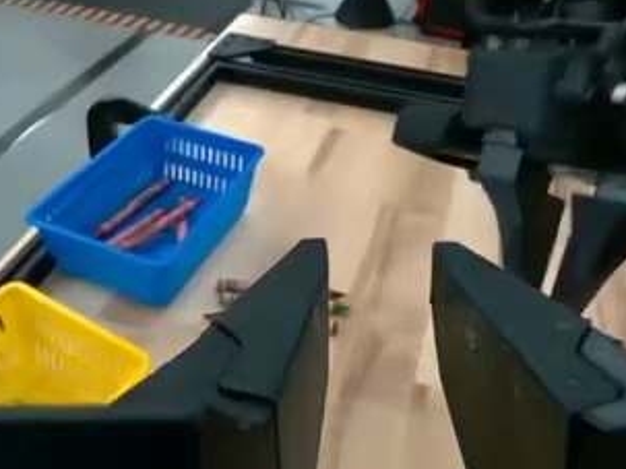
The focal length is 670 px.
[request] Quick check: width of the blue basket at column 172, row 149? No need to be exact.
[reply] 15 cm
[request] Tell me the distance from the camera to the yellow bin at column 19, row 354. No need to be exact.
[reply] 41 cm
